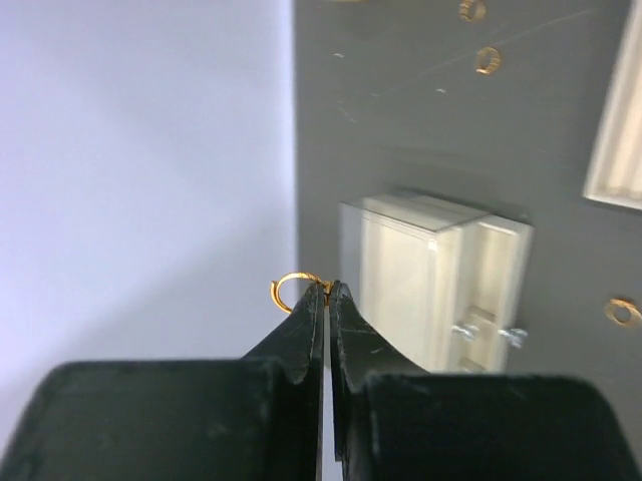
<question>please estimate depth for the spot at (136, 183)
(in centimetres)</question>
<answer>58.5 cm</answer>
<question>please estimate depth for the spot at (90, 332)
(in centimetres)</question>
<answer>61.5 cm</answer>
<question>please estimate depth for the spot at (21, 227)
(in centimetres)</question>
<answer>51.7 cm</answer>
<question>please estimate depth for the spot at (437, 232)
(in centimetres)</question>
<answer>35.3 cm</answer>
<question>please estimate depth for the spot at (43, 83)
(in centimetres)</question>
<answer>48.3 cm</answer>
